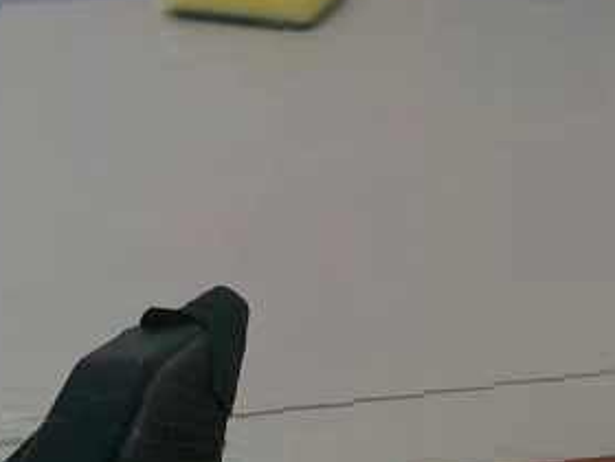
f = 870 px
1. Which object lies further away from the lens, the surface at (550, 460) or the surface at (124, 337)?
The surface at (550, 460)
2. please estimate depth for the surface at (99, 430)
0.072 meters
3. What distance is the surface at (398, 414) from the camera at?
0.269 meters
